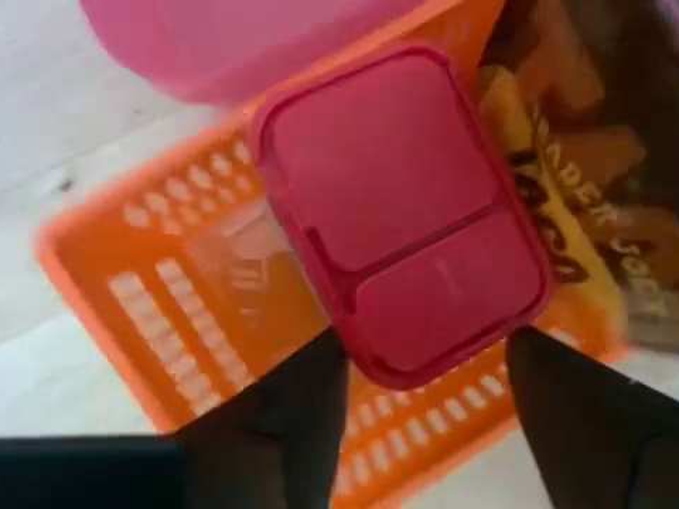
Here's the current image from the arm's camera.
On which side should I place a label so it stays clear of the orange bin seen at (139,283), left or right?
Answer: right
Which half of the photo, right or left, would you crop off to keep the part of the orange bin seen at (139,283)?
Answer: right
